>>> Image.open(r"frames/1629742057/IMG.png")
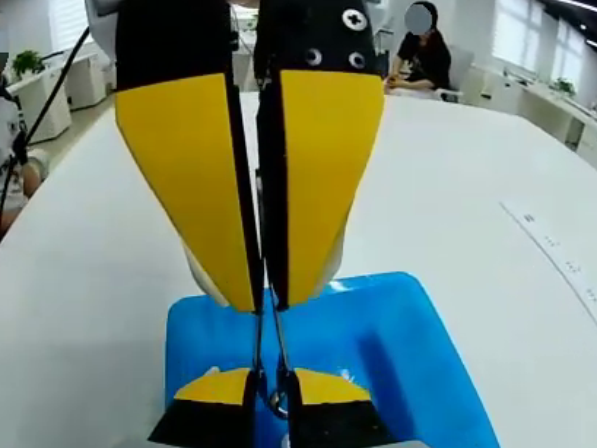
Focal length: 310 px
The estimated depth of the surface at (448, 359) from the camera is 11.2 cm.
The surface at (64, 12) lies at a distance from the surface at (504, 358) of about 514.8 cm.
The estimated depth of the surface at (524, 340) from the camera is 17.1 cm.
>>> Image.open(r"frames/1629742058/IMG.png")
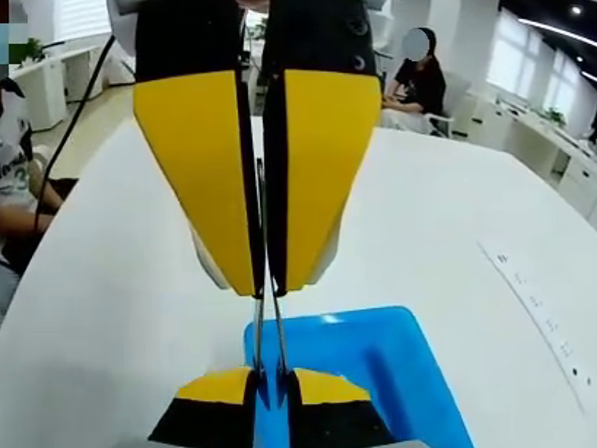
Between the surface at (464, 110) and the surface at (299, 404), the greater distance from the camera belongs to the surface at (464, 110).
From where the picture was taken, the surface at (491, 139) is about 253.7 cm away.
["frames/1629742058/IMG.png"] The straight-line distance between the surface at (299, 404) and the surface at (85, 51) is 422.9 cm.
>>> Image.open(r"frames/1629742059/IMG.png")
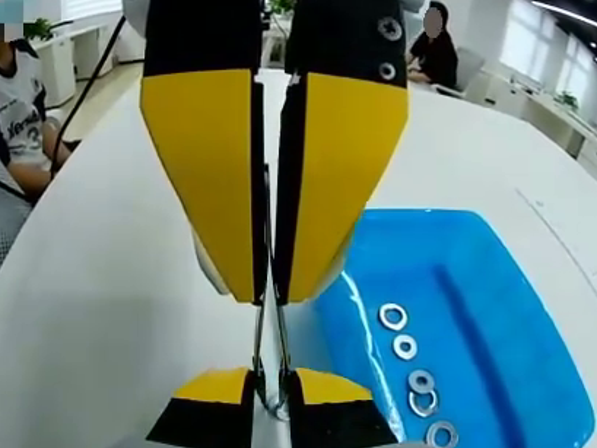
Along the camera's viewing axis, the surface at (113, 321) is 14.6 cm out.
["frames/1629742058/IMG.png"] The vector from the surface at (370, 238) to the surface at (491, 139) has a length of 296.3 cm.
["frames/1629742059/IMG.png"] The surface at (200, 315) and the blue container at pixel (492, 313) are 17.8 cm apart.
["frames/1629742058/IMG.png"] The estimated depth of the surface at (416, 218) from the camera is 41.6 cm.
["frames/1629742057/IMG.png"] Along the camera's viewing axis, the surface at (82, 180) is 30.8 cm out.
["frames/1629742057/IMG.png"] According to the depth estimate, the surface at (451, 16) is 289.1 cm from the camera.
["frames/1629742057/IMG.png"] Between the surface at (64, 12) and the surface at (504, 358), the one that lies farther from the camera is the surface at (64, 12).
